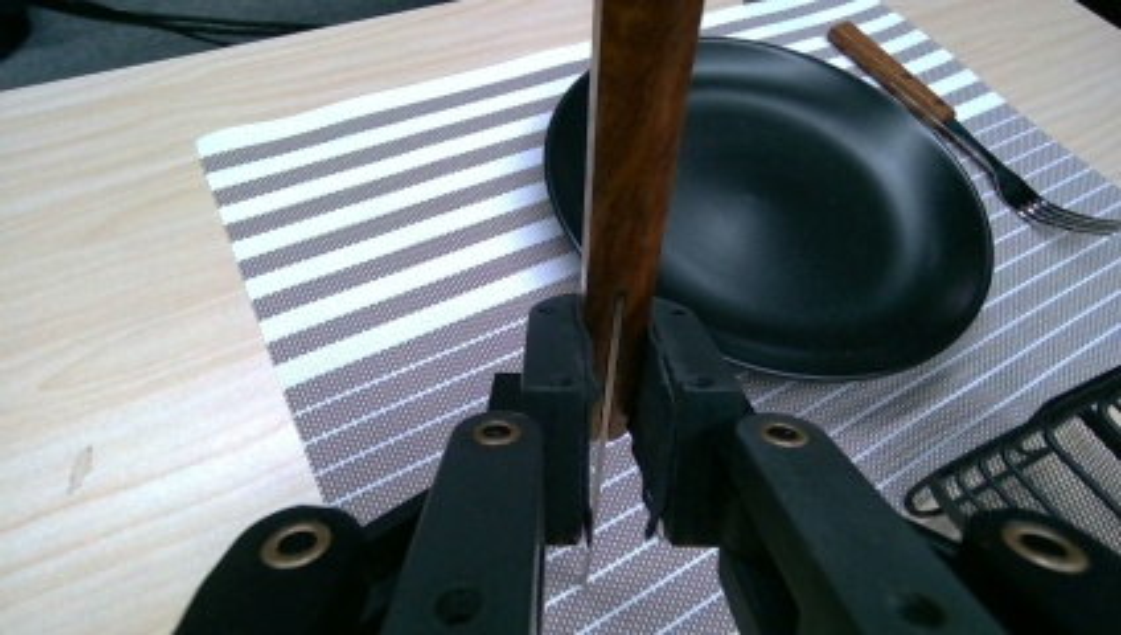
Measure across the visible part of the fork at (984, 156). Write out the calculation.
Real span ~ 18.8 cm
Endpoints: (827, 39), (1086, 232)
Span in the image = sqrt((1086 - 827)**2 + (232 - 39)**2) = 323 px
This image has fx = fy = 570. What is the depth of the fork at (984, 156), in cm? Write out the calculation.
Depth = focal length * real span / span in the image = 570 * 18.8 / 323 = 33.2 cm
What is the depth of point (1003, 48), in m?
0.397
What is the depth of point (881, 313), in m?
0.252
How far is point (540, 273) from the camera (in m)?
0.259
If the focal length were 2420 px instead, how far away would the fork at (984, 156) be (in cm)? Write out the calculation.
Depth = focal length * real span / span in the image = 2420 * 18.8 / 323 = 140.9 cm
